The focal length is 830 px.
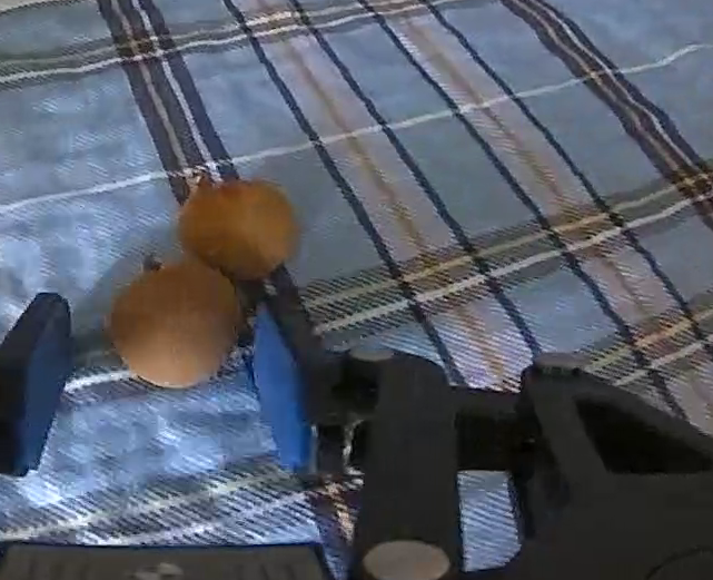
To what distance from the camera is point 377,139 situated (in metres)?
0.216

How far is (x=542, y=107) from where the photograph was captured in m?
0.231

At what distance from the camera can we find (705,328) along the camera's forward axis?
0.189 m

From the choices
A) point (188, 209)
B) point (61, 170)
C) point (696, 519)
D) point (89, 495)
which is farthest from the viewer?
point (61, 170)

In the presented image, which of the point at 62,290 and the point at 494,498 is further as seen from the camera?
the point at 62,290

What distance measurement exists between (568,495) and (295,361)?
5.2 cm

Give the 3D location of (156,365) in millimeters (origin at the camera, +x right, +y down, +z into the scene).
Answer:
(-37, 15, 155)

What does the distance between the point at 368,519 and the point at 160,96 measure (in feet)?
0.552

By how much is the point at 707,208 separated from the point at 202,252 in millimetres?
136

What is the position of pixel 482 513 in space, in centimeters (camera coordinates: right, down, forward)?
(2.5, 4.2, 15.3)

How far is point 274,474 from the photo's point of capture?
0.157 m

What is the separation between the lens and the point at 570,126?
22.7 cm

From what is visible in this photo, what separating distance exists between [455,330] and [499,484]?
4.0cm

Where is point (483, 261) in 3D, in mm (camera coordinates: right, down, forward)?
(30, -6, 195)

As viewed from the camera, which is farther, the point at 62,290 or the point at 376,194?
the point at 376,194

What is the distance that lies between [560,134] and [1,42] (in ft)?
0.541

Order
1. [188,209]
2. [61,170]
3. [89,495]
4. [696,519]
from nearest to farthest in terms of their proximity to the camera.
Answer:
1. [696,519]
2. [89,495]
3. [188,209]
4. [61,170]

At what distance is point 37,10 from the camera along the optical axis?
0.760ft

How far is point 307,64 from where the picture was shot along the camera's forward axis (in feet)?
0.761

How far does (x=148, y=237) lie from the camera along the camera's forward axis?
18.8 centimetres

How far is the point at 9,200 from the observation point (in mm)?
188

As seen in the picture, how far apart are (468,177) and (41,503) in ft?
0.422

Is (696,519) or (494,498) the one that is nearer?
(696,519)
